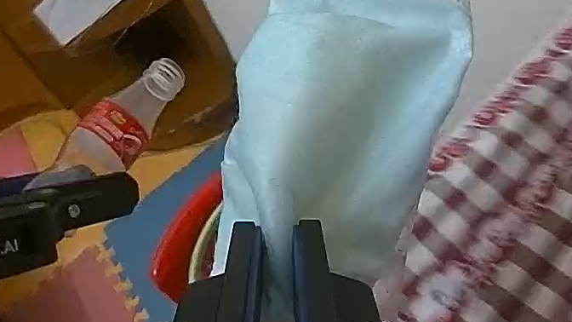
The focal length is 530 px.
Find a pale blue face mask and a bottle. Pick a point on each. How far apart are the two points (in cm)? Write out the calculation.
Pale blue face mask: at (352, 66), depth ≈ 12.1 cm
Bottle: at (116, 127), depth ≈ 20.5 cm
Offset in the image plane ≈ 8.5 cm
Depth offset = 20.5 - 12.1 = 8.4 cm
Straight-line distance = √(offset in the image plane² + depth offset²) = √(8.5² + 8.4²) = 12.0 cm
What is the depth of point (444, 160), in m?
0.267
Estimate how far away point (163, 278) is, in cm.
62.0
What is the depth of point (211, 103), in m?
1.317
